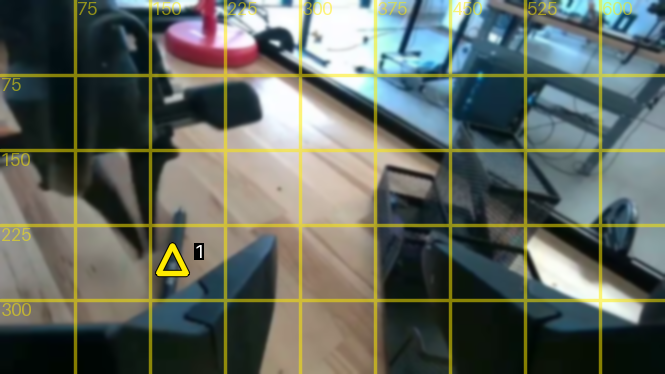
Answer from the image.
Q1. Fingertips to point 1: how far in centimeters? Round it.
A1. 19

